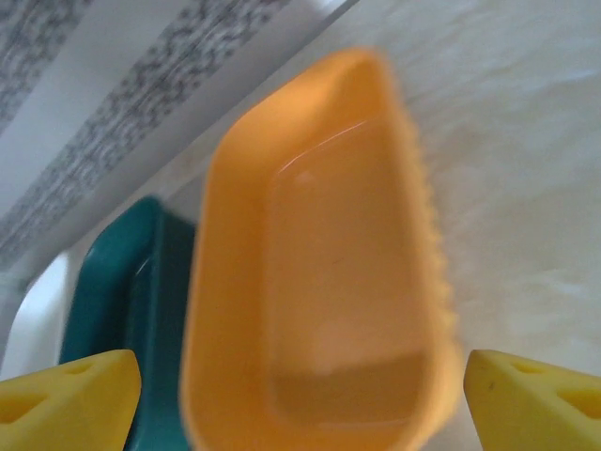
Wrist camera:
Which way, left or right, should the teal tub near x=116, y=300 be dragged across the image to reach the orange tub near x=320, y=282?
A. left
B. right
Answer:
B
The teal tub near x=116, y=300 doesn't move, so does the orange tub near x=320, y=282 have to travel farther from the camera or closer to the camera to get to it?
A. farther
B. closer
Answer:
A
